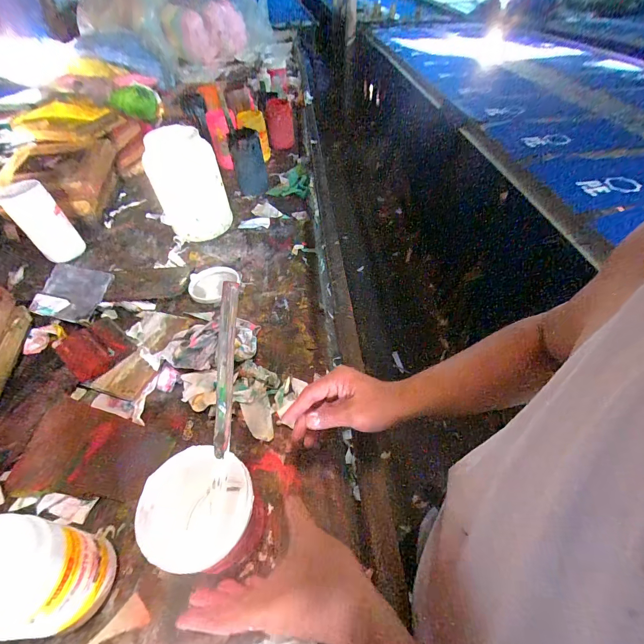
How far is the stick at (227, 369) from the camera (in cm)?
34.8
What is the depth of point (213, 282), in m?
0.734
